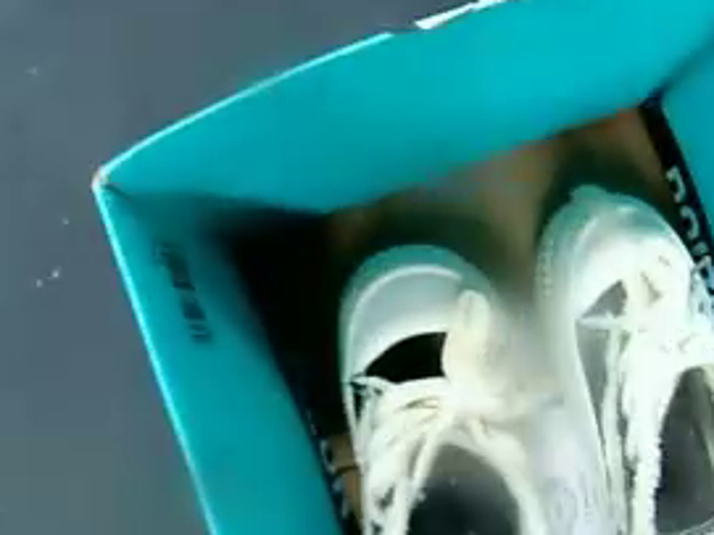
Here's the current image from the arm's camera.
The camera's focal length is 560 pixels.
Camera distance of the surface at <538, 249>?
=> 0.298 m
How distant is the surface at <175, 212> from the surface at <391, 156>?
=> 0.104 m
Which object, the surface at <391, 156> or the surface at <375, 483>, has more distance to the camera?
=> The surface at <391, 156>
